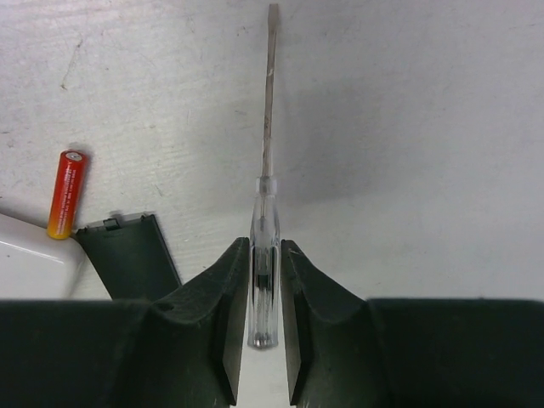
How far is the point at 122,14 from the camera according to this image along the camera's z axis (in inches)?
4.90

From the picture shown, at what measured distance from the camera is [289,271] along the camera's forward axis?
0.345 ft

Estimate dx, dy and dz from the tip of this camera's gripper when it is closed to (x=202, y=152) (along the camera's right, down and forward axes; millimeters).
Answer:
(-28, -42, 6)

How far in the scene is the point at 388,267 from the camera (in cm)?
20.5

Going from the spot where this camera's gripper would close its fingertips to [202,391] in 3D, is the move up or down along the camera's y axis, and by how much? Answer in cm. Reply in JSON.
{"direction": "down", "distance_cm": 1.7}

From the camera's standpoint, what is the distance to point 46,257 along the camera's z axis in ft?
0.496

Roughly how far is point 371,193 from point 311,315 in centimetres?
12.4

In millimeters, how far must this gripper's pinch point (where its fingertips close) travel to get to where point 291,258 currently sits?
37

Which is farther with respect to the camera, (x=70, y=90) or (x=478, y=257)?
(x=478, y=257)

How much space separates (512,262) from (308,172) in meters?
0.157

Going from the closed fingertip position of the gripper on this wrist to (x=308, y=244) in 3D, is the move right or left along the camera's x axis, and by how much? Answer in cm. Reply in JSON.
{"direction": "right", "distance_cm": 2.4}

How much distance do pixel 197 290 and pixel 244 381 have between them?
0.191m

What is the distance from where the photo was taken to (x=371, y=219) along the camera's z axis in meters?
0.186

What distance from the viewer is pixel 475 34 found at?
0.144 m

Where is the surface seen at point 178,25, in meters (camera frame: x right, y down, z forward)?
(-0.035, -0.069, 0.128)

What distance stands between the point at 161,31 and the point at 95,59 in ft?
0.094

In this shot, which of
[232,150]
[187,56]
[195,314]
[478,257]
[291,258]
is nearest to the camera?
[195,314]

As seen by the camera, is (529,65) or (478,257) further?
(478,257)

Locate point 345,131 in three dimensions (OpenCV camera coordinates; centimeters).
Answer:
(3.6, -3.4, 15.8)

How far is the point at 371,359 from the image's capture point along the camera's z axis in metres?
0.037

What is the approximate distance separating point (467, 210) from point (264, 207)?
4.97 inches

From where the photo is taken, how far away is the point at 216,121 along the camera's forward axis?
14.9 cm

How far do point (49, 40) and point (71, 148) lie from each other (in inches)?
1.70

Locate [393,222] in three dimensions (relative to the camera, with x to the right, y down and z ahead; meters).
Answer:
(0.070, 0.011, 0.188)

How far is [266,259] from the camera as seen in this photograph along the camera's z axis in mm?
132

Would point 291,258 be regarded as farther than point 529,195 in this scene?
No

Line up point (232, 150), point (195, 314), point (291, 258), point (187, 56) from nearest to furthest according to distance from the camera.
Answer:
point (195, 314) < point (291, 258) < point (187, 56) < point (232, 150)
